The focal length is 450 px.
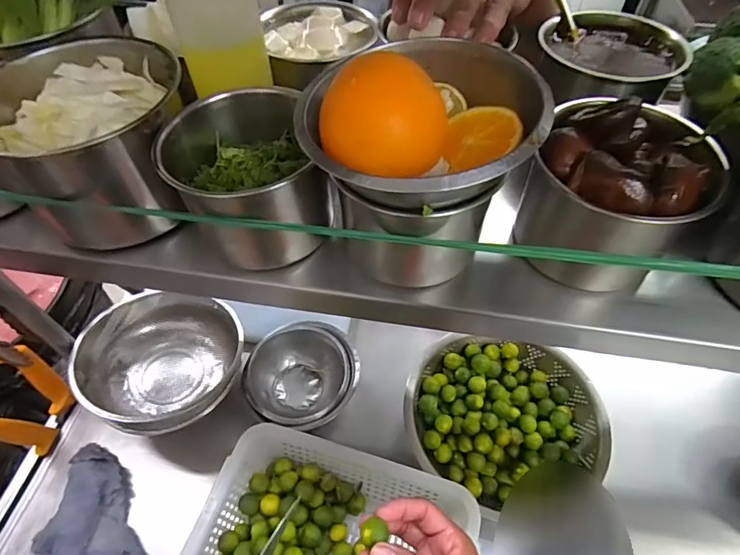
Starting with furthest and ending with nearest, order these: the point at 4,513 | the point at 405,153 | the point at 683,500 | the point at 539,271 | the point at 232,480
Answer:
1. the point at 683,500
2. the point at 4,513
3. the point at 232,480
4. the point at 539,271
5. the point at 405,153

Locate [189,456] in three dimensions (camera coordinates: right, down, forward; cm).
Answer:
(-28.4, 28.2, 71.1)

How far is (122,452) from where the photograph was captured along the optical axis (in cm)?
69.8

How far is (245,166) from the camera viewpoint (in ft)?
1.164

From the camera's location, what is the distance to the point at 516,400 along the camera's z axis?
26.22 inches

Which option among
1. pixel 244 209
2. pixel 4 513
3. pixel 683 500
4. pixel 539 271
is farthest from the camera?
pixel 683 500

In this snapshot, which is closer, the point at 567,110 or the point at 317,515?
the point at 567,110

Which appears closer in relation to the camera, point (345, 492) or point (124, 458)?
point (345, 492)

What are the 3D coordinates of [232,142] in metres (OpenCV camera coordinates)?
(-0.113, -0.111, 0.373)

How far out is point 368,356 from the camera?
780 millimetres

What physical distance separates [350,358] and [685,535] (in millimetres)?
672

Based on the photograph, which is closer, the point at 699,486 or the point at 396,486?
the point at 396,486

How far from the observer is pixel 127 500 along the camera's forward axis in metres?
0.634

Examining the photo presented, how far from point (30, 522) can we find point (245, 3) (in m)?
0.718

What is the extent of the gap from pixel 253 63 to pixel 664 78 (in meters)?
0.334

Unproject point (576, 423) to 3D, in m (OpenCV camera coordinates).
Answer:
(0.300, 0.213, 0.658)

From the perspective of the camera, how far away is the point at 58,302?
4.029 ft

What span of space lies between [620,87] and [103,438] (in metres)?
0.813

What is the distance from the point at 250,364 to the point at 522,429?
0.404 m

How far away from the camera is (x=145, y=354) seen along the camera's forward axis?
70.1cm

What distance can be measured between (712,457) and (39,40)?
0.978 m

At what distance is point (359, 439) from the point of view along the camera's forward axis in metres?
0.711

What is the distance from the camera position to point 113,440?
70.4 centimetres
